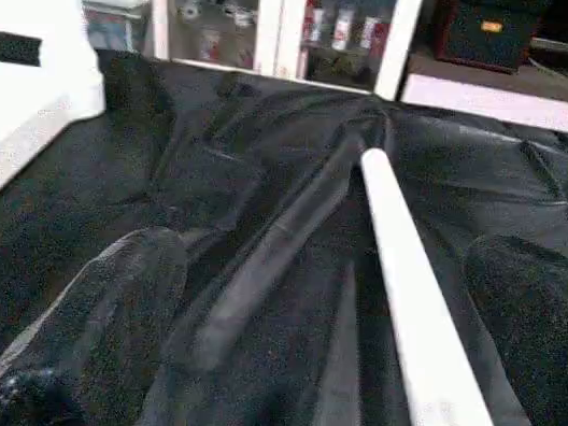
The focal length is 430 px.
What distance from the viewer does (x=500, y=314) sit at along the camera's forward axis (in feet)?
0.253

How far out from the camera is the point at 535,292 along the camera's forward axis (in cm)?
6.9

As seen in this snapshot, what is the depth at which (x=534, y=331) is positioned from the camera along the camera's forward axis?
0.068 meters

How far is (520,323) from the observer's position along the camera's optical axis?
72 millimetres

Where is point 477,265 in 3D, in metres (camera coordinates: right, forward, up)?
(0.040, 0.085, -0.011)

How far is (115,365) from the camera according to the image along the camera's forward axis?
6.8 cm

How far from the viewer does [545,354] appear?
6.6 cm

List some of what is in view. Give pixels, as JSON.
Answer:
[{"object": "leg", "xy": [413, 278]}]

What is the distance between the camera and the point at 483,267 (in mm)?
83

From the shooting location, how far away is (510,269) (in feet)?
0.247
